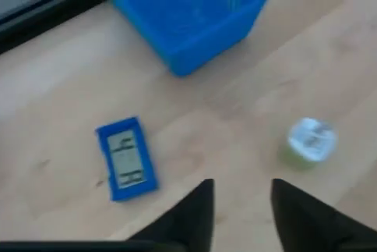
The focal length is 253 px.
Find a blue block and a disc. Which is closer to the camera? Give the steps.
Blue block: pixel (126, 158), depth ≈ 20.7 cm
Disc: pixel (311, 142), depth ≈ 18.4 cm
Depths: 18.4 < 20.7
Closer: disc
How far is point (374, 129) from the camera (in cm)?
22.3
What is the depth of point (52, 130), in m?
0.216
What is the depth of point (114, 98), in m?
0.227
